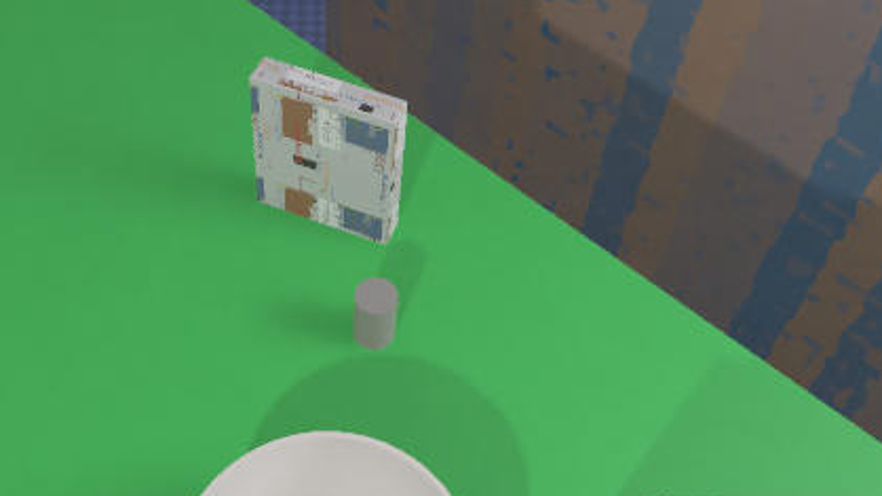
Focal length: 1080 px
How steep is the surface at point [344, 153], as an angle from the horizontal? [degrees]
90°
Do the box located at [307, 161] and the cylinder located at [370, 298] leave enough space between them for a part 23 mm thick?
yep
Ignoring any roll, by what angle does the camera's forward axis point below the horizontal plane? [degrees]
53°
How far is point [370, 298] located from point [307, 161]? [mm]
74 mm
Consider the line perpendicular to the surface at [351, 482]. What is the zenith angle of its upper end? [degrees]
72°
